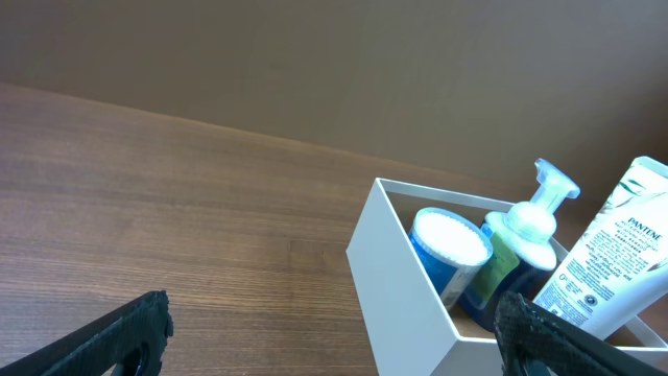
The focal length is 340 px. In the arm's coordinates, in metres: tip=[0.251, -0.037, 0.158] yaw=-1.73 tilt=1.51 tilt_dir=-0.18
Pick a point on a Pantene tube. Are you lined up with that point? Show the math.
Pantene tube: at (611, 260)
Spot straight below the gripper: below the image
Offset right in the image ≈ 0.220 m
Offset up in the image ≈ 0.121 m
Image right, in the arm's axes = (cos(yaw), sin(yaw)) = (cos(-1.73), sin(-1.73)) = (-0.159, -0.987)
Image up, in the arm's axes = (-sin(yaw), cos(yaw)) = (0.987, -0.159)
Move = offset right · image right + offset up · image up = 0.220 · (-0.159, -0.987) + 0.121 · (0.987, -0.159) = (0.084, -0.236) m
Target = tip + move = (0.251, -0.037) + (0.084, -0.236) = (0.335, -0.273) m
Length of the move = √(0.084² + (-0.236)²) = 0.251 m
Lined up (within 0.02 m)? 0.251 ≥ 0.02, so no
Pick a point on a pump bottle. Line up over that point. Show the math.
Pump bottle: at (532, 214)
Spot straight below the gripper: below the image
Offset right in the image ≈ 0.207 m
Offset up in the image ≈ 0.196 m
Image right, in the arm's axes = (cos(yaw), sin(yaw)) = (cos(-1.73), sin(-1.73)) = (-0.159, -0.987)
Image up, in the arm's axes = (-sin(yaw), cos(yaw)) = (0.987, -0.159)
Move = offset right · image right + offset up · image up = 0.207 · (-0.159, -0.987) + 0.196 · (0.987, -0.159) = (0.161, -0.235) m
Target = tip + move = (0.251, -0.037) + (0.161, -0.235) = (0.412, -0.272) m
Length of the move = √(0.161² + (-0.235)²) = 0.285 m
Already lined up (within 0.02 m)? 0.285 ≥ 0.02, so no
